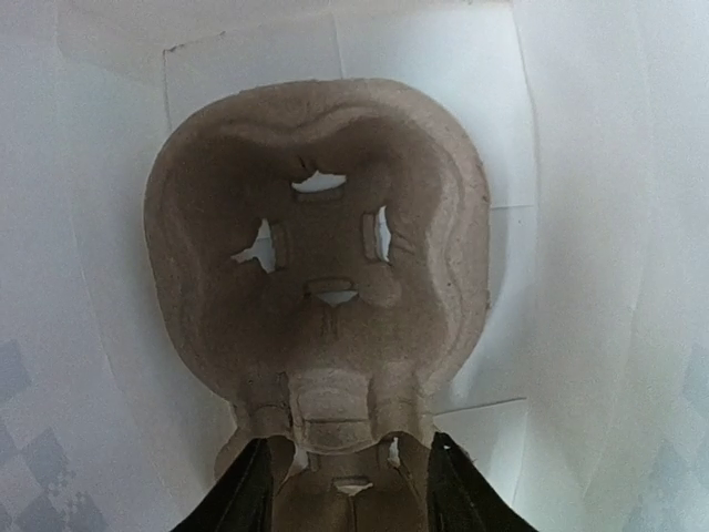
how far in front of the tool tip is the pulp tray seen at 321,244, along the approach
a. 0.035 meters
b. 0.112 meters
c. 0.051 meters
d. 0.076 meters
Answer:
d.
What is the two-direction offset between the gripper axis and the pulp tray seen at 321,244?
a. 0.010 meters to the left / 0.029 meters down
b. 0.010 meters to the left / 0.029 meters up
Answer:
b.
